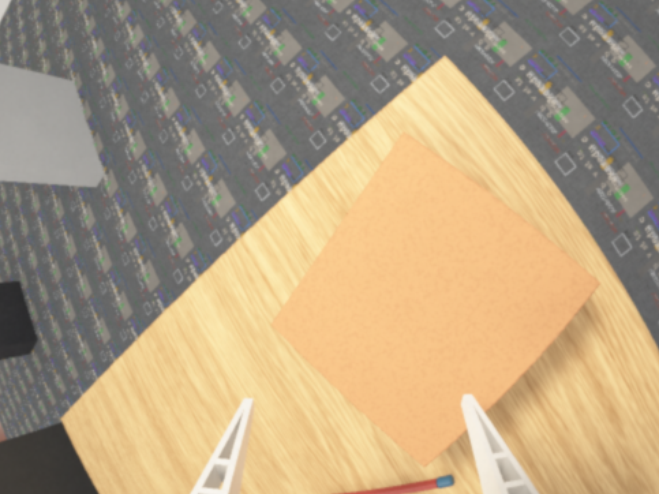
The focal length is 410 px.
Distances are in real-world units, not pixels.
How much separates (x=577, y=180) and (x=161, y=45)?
5.658ft

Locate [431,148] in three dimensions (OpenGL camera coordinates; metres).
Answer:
(0.059, 0.057, -0.228)

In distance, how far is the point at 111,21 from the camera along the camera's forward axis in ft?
5.914

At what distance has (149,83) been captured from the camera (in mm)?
1633

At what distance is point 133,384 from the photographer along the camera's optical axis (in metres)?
0.362

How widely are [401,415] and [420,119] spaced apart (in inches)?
6.39

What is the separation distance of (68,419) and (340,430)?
1.355 feet

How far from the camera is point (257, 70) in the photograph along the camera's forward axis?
1.364 meters

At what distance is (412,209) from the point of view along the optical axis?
0.171 m

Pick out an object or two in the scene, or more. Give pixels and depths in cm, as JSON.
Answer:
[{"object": "box", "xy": [430, 300], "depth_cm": 16.9}, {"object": "pencil", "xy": [392, 490], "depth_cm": 23.8}]

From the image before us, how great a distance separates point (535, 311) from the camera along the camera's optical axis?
14.9cm

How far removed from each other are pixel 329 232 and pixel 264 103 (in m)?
1.221

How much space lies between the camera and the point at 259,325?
286 mm

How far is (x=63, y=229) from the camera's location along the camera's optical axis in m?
2.010

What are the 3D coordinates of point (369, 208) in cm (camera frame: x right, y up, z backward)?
(1.7, 1.7, -17.9)
